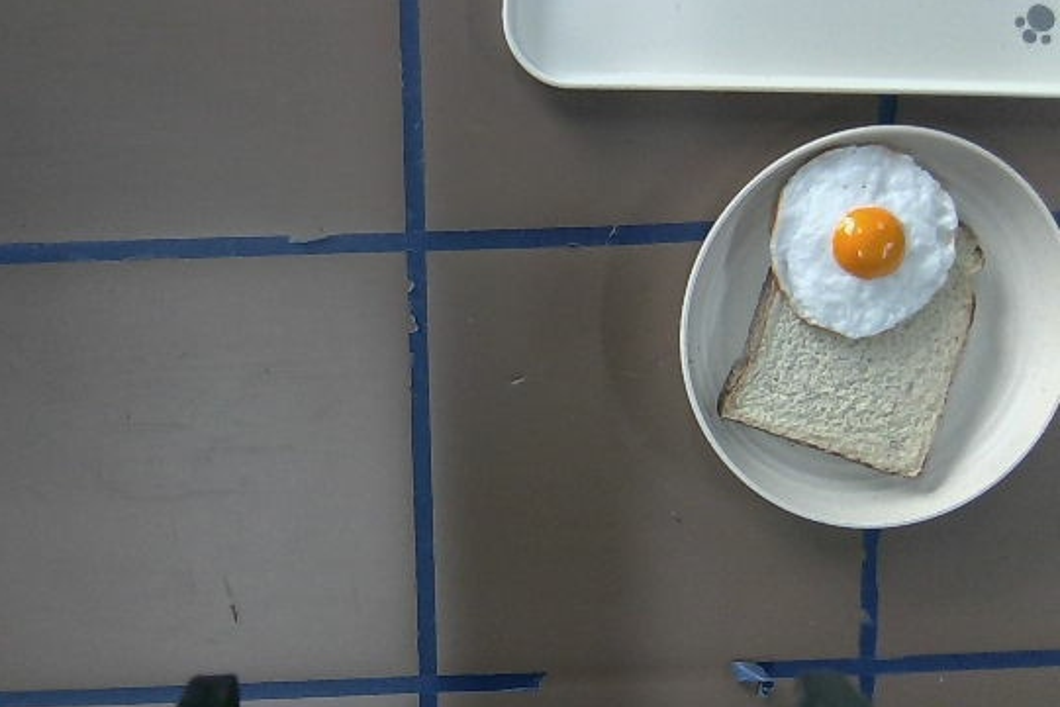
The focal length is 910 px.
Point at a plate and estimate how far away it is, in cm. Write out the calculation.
Pixel: (1006, 388)
Opposite edges: (869, 128), (869, 525)
Apparent span = 525 - 128 = 397 px
Actual span ≈ 19.8 cm
Distance from the camera = focal length * actual span / apparent span = 910 * 19.8 / 397 = 45.4 cm
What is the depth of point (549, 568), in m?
0.488
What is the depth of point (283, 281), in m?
0.466
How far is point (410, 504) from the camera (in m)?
0.482
